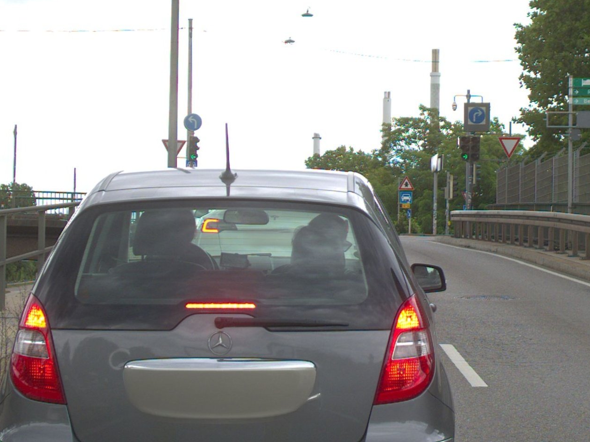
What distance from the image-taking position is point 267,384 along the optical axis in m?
5.76

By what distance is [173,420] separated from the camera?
5.76 meters

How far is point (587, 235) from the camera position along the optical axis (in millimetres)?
29984

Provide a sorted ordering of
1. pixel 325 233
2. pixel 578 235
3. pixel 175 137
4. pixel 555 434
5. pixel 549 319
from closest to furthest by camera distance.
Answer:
pixel 325 233, pixel 555 434, pixel 549 319, pixel 578 235, pixel 175 137

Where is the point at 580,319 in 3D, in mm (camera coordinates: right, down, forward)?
(3180, 1094, 17729)

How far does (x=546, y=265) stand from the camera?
96.6ft

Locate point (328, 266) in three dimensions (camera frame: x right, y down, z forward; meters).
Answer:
(0.14, 0.19, 6.79)

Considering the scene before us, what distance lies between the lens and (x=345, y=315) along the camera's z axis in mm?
6152

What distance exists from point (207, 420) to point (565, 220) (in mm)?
27106

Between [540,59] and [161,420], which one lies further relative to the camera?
[540,59]

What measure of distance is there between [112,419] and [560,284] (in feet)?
62.4

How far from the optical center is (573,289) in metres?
22.9

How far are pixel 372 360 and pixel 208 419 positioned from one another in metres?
0.62

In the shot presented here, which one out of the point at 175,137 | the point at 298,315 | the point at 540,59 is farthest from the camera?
the point at 175,137

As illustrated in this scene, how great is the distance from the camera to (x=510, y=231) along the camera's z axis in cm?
4067

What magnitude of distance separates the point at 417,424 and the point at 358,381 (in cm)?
27

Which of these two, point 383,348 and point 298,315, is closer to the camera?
point 383,348

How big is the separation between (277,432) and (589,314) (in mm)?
13226

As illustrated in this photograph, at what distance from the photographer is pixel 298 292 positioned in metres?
6.24

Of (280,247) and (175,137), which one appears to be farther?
(175,137)

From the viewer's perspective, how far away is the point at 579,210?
1358 inches

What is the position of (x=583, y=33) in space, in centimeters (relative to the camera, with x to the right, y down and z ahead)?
(731, -473, 4026)

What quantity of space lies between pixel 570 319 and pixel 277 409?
1242 cm
